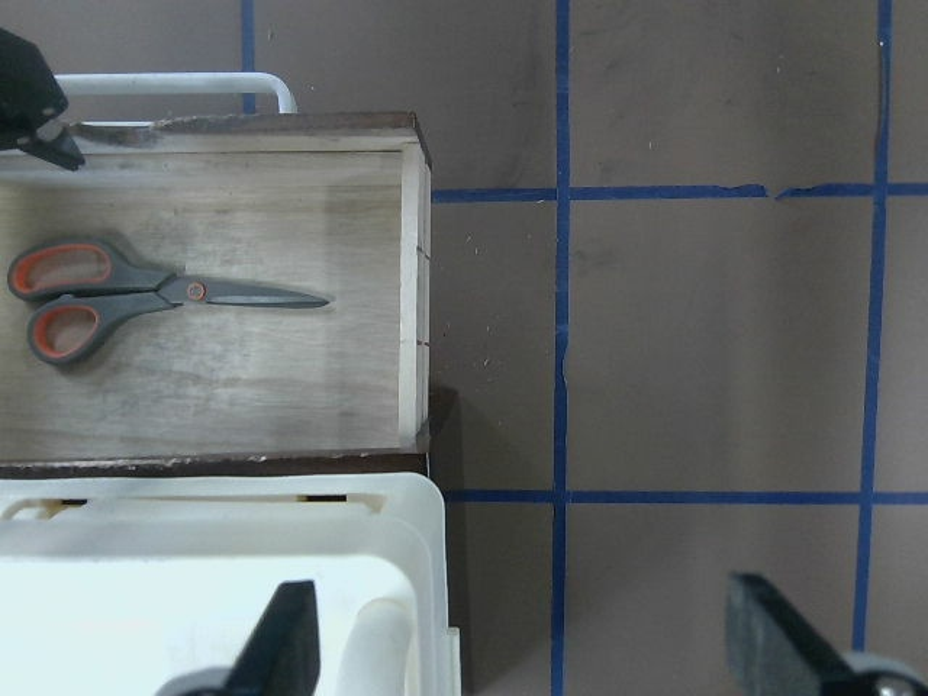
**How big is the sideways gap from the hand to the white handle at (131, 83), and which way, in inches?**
Left 8.1 inches.

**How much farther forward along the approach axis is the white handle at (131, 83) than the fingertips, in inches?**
9.6 inches.

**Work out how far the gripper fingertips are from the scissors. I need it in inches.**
14.2 inches.

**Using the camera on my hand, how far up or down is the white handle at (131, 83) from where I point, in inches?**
Up 7.3 inches.

